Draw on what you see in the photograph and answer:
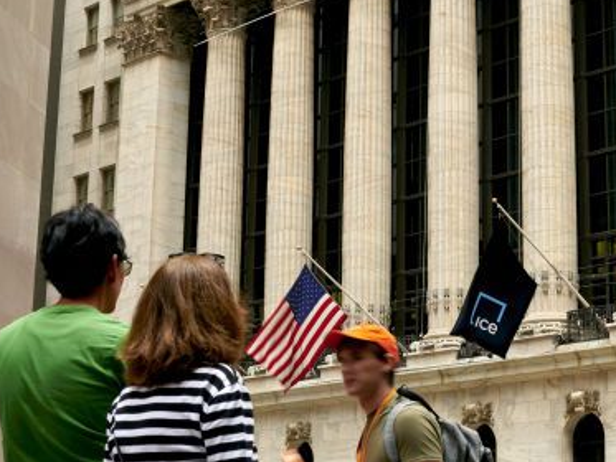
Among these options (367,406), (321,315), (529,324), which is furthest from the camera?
(529,324)

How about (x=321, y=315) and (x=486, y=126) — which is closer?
(x=321, y=315)

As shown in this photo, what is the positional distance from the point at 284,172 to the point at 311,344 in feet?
56.8

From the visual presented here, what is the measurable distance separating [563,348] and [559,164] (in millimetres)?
5223

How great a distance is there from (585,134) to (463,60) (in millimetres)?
4379

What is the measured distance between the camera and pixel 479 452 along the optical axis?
22.2ft

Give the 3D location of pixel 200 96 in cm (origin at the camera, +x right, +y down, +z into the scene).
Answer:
(-383, -487, 5312)

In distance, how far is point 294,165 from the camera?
45695mm

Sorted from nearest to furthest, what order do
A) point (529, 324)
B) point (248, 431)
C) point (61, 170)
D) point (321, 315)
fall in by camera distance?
1. point (248, 431)
2. point (321, 315)
3. point (529, 324)
4. point (61, 170)

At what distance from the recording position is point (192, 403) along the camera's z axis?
530 cm

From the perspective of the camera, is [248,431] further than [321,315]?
No

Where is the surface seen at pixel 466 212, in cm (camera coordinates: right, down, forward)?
(442, -52, 4036)

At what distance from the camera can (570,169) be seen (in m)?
38.0

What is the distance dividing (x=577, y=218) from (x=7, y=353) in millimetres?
33586

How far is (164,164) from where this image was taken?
5134 cm

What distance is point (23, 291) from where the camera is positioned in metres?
17.7

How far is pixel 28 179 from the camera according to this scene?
1798cm

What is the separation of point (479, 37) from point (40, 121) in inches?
1046

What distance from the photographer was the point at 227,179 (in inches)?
1911

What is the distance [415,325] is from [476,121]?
6.28m

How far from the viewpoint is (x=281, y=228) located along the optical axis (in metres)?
45.3

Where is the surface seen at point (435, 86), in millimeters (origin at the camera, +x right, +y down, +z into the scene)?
(3634, -4146, 41418)
